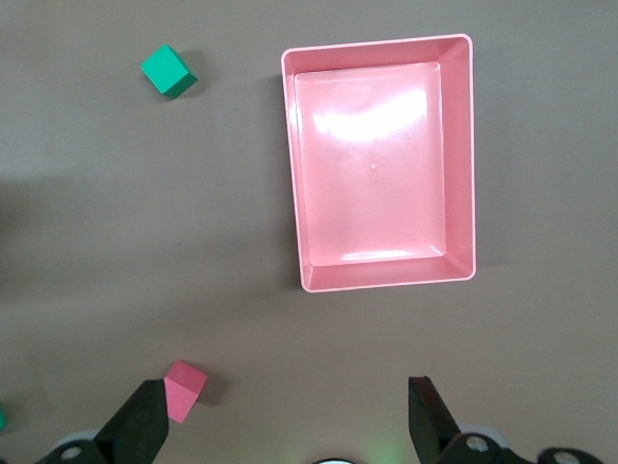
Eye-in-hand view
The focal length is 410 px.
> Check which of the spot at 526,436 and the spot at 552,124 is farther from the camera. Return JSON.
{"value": "spot at 526,436"}
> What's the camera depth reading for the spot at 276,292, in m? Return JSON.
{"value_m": 0.675}
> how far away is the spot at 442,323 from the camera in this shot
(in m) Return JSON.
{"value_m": 0.679}
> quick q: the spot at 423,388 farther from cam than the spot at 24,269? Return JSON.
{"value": false}
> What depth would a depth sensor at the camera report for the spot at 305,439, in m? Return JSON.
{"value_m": 0.725}
